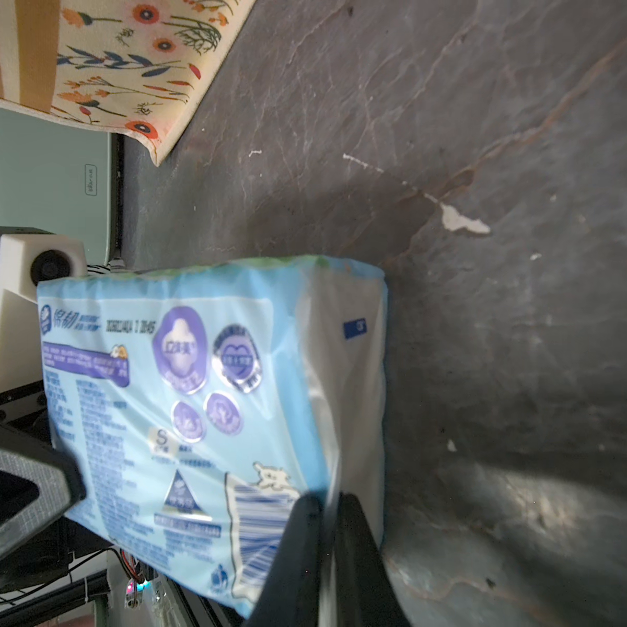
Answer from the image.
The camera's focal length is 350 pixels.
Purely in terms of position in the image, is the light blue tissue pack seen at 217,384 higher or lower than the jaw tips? The light blue tissue pack seen at 217,384 is higher in the image.
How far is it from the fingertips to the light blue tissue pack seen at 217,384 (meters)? 0.045 m, roughly.
